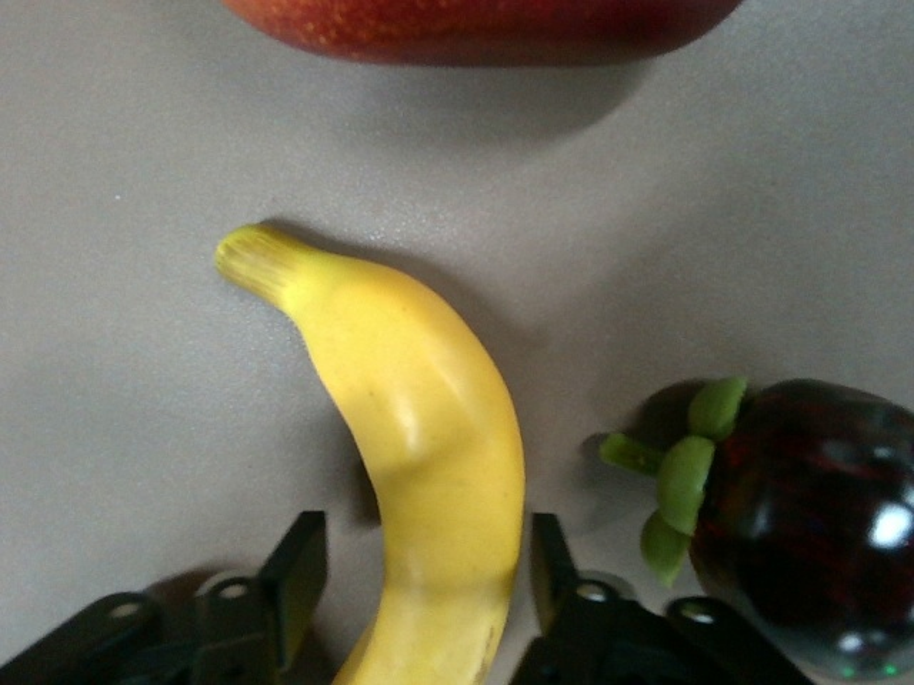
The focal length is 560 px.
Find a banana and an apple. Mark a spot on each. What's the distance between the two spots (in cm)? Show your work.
Banana: pixel (414, 384), depth ≈ 12.5 cm
Apple: pixel (386, 32), depth ≈ 9.8 cm
Gap in the image plane ≈ 6.5 cm
Depth gap = 12.5 - 9.8 = 2.7 cm
Straight-line distance = √(gap in the image plane² + depth gap²) = √(6.5² + 2.7²) = 7.0 cm
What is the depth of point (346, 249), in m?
0.15
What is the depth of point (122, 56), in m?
0.14
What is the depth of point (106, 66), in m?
0.14
